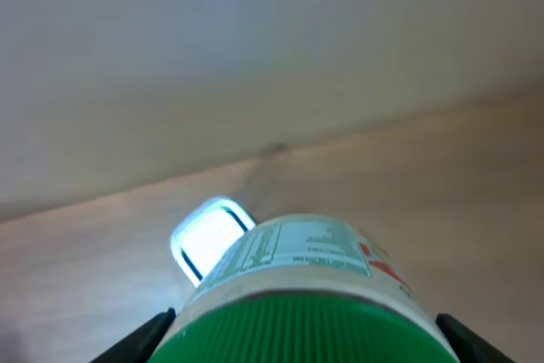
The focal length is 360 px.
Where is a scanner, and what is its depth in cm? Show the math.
Position in the image: (212, 235)
Endpoints: (179, 264), (237, 204)
Apparent size = √((237 − 179)² + (264 − 204)²) = 83 px
True size ≈ 8.8 cm
Distance from the camera = focal length × true size / apparent size = 360 × 8.8 / 83 = 38.2 cm
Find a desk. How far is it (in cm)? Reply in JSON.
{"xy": [486, 189], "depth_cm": 38.5}
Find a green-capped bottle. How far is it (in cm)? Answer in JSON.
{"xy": [300, 253], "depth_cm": 8.0}
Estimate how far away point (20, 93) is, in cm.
37.5
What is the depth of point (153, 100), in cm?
39.6
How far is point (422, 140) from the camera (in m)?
0.431
